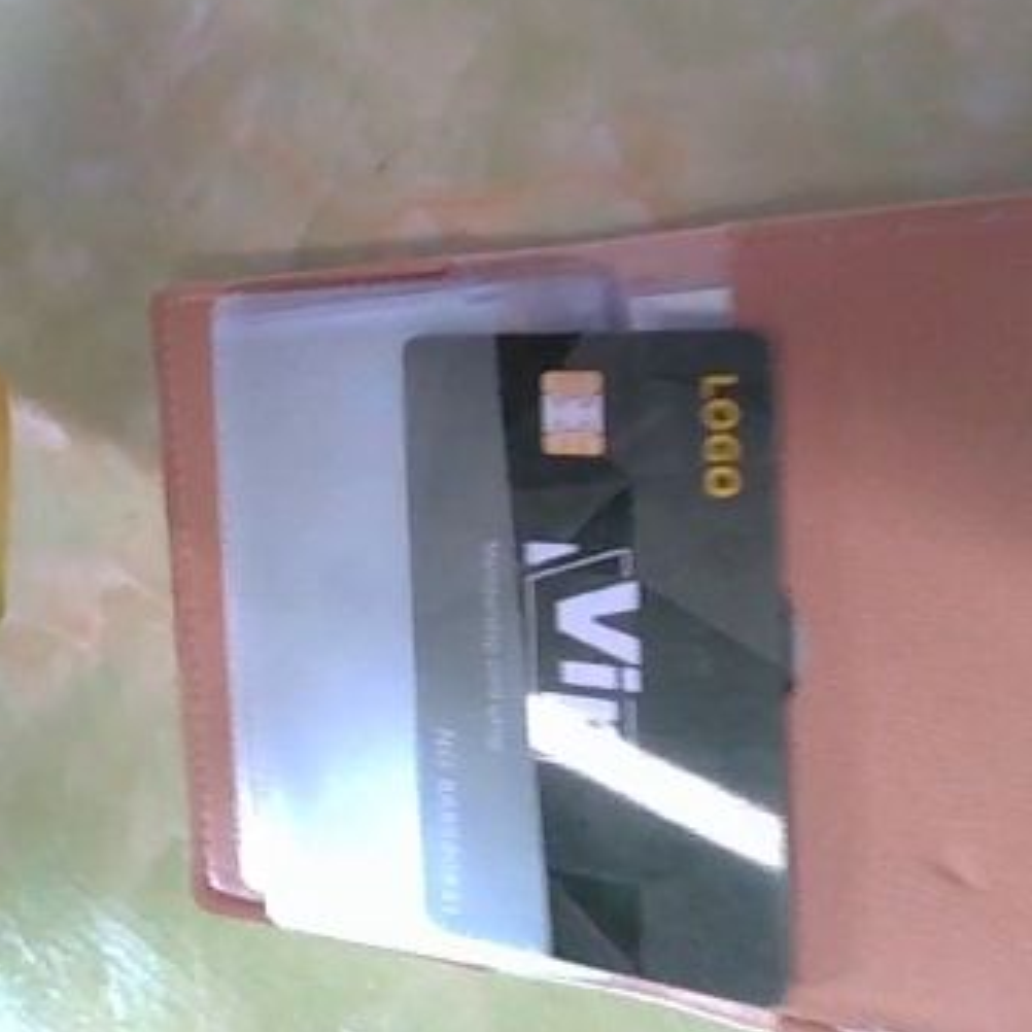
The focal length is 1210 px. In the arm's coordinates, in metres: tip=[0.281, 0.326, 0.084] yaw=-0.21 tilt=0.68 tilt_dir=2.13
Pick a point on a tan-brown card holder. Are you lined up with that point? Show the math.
Tan-brown card holder: pixel (1008, 622)
Going straight down, the gripper lands at: (836, 643)
Gap right in the image ≈ 0.021 m
Gap up in the image ≈ 0.004 m
Image right, in the arm's axes = (cos(yaw), sin(yaw)) = (cos(-0.21), sin(-0.21)) = (0.978, -0.208)
Image up, in the arm's axes = (-sin(yaw), cos(yaw)) = (0.208, 0.978)
Move = gap right · image right + gap up · image up = 0.021 · (0.978, -0.208) + 0.004 · (0.208, 0.978) = (0.021, 0.000) m
Target = tip + move = (0.281, 0.326) + (0.021, 0.000) = (0.302, 0.326) m
Length of the move = √(0.021² + 0.000²) = 0.021 m
Lined up (within 0.02 m)? 0.021 ≥ 0.02, so no
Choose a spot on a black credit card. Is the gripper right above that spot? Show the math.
Black credit card: pixel (616, 659)
Going straight down, the gripper lands at: (836, 643)
Gap right in the image ≈ -0.029 m
Gap up in the image ≈ -0.003 m
Image right, in the arm's axes = (cos(yaw), sin(yaw)) = (cos(-0.21), sin(-0.21)) = (0.978, -0.208)
Image up, in the arm's axes = (-sin(yaw), cos(yaw)) = (0.208, 0.978)
Move = gap right · image right + gap up · image up = -0.029 · (0.978, -0.208) + (-0.003) · (0.208, 0.978) = (-0.029, 0.003) m
Target = tip + move = (0.281, 0.326) + (-0.029, 0.003) = (0.252, 0.329) m
Length of the move = √((-0.029)² + 0.003²) = 0.029 m
Lined up (within 0.02 m)? 0.029 ≥ 0.02, so no
